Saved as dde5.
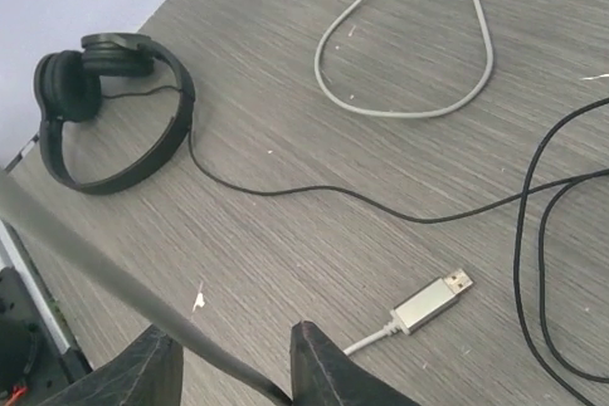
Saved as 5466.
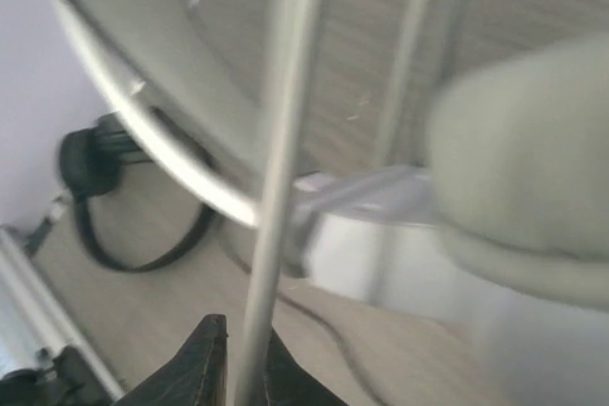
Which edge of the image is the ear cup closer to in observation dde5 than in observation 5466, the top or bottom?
top

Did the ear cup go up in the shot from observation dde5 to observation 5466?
no

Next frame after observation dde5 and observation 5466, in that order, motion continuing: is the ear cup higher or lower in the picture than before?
lower

